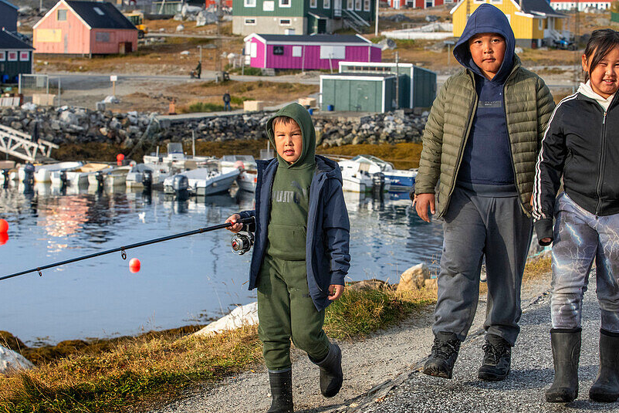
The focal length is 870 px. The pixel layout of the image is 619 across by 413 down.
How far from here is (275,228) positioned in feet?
15.7

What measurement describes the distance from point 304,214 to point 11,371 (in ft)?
14.2

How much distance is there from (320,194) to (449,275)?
0.99m

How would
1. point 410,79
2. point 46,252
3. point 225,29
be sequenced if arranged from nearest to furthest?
1. point 46,252
2. point 410,79
3. point 225,29

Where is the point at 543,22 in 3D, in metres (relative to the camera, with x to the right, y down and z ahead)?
(17.31, -13.62, 64.64)

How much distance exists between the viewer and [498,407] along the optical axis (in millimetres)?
4659

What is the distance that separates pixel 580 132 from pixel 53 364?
505cm

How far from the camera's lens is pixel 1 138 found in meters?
40.8

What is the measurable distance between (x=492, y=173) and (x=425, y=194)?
412 mm

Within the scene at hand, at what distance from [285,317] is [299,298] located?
0.15 m

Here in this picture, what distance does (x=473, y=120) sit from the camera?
4.99m

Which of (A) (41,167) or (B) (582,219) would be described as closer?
(B) (582,219)

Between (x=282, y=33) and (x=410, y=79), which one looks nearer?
(x=410, y=79)

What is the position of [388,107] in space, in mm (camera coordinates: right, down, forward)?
(4332, -5405, 47921)

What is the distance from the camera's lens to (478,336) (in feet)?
20.3

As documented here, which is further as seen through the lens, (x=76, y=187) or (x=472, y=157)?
(x=76, y=187)

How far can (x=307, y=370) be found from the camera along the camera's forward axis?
19.9 ft

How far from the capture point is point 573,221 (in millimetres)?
4601

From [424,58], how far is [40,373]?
56.7m

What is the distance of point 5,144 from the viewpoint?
139 feet

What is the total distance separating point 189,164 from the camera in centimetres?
3981

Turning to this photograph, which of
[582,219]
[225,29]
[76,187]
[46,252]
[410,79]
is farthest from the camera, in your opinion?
[225,29]

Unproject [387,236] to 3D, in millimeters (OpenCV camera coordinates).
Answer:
(2563, 985, 28563)
